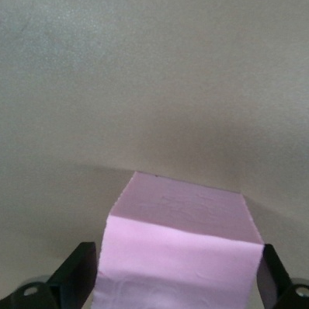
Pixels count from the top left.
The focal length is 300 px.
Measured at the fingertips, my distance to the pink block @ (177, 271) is 0.049 metres.
